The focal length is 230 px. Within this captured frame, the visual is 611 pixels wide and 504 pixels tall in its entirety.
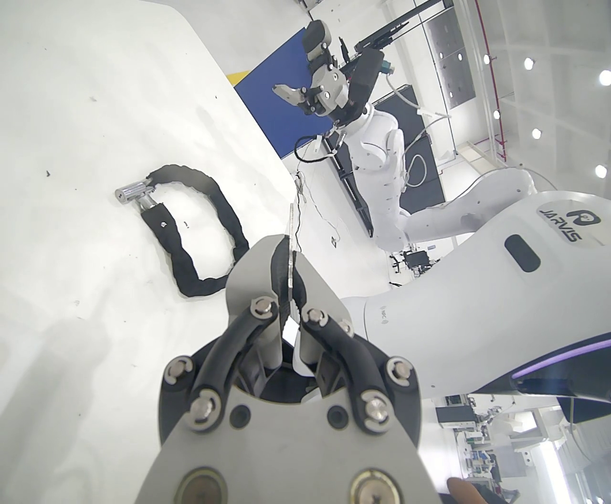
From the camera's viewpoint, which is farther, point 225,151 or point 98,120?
point 225,151

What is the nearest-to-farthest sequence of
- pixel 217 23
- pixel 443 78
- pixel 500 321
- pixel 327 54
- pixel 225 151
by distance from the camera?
pixel 500 321 < pixel 327 54 < pixel 225 151 < pixel 217 23 < pixel 443 78

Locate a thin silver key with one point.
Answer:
(290, 248)

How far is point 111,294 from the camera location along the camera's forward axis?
9.62 inches

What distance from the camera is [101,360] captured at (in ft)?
0.712

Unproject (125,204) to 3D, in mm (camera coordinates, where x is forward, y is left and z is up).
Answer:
(290, 217, 67)

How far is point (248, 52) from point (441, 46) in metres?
4.231

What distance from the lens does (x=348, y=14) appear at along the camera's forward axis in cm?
433.9

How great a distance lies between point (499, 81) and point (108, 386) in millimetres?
6876

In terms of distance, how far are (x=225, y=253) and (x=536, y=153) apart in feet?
20.712

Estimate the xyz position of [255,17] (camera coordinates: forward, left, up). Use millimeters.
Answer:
(3078, 535, 3435)

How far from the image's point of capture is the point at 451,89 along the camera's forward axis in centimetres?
461.1

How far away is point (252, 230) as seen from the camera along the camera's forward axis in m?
0.510

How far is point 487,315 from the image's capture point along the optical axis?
315 millimetres

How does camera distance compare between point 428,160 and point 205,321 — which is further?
point 428,160

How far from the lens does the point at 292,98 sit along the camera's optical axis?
0.386 metres

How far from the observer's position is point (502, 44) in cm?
372.1

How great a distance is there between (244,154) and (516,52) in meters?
6.097
